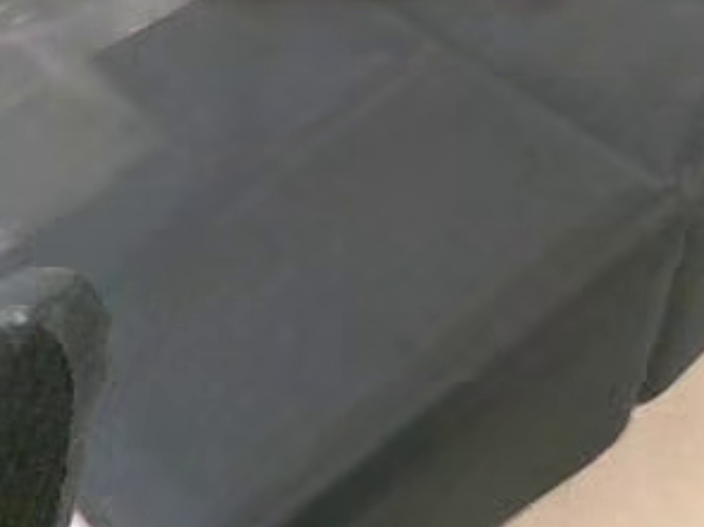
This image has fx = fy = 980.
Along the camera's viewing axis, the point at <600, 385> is thirty centimetres out.
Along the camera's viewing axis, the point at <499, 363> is twenty-six centimetres out.
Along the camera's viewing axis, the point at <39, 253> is twenty-seven centimetres out.
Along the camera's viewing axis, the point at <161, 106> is thirty centimetres out.
